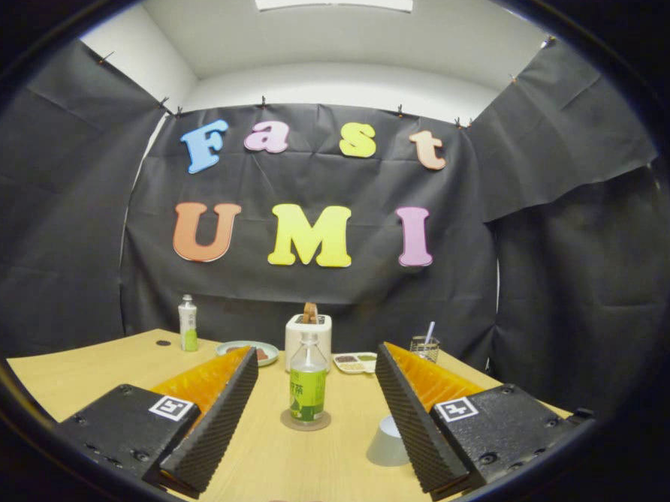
Input: From where this photo was taken, how far away is the coaster located at column 305, row 422 in cm?
Output: 32.2 cm
Input: From where this photo was taken, how far away is pixel column 460, row 123 in cm?
Output: 113.3 cm
Input: From where this photo was taken, how far away is pixel column 257, row 112 in cm?
Output: 103.4 cm
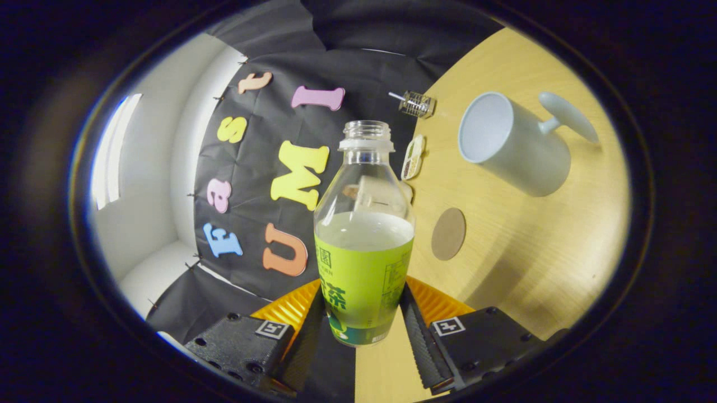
Input: From where this photo was taken, how far away is the round brown coaster located at column 448, row 233 in cm?
Output: 32.2 cm
Input: From where this photo was taken, how far away is pixel column 444, row 311 in cm?
Output: 7.8 cm
Input: From where this photo was taken, how far away is pixel column 373, row 333 in cm?
Output: 10.4 cm
